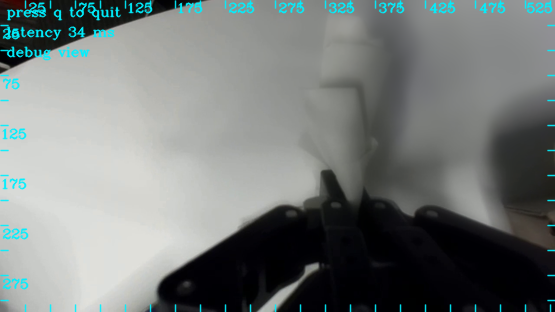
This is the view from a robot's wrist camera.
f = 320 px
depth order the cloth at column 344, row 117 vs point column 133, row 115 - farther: Point column 133, row 115
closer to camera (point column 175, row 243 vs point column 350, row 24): Point column 350, row 24
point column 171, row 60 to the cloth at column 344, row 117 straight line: 14 centimeters
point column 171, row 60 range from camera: 23 centimeters
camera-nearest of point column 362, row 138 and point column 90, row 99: Point column 362, row 138
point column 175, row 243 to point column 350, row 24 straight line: 18 centimeters
